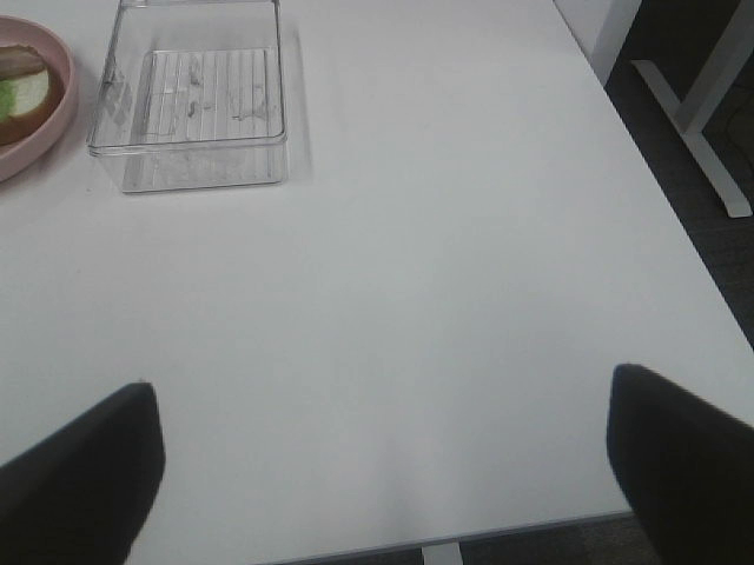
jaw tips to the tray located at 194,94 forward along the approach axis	42.1 centimetres.
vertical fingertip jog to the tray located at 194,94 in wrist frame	Up 2.6 centimetres.
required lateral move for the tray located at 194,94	Left.
